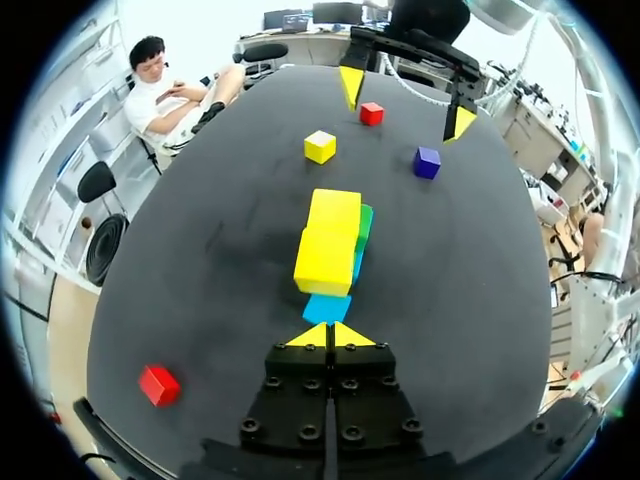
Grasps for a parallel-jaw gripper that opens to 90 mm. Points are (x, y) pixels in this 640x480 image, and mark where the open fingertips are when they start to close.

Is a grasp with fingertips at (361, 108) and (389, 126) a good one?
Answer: Yes

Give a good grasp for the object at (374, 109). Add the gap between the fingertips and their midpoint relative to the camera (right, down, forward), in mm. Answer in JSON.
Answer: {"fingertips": [[353, 122], [387, 115]], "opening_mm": 80, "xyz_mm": [74, -224, 320]}

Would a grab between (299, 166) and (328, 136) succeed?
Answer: Yes

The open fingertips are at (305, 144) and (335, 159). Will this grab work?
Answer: Yes

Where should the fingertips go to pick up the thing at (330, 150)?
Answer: [[308, 165], [337, 143]]

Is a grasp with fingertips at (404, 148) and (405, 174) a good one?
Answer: No

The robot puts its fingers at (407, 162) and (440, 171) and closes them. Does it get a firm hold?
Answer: Yes

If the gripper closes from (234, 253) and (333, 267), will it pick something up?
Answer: No

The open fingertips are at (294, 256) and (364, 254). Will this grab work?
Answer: Yes

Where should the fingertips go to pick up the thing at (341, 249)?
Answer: [[292, 246], [366, 258]]

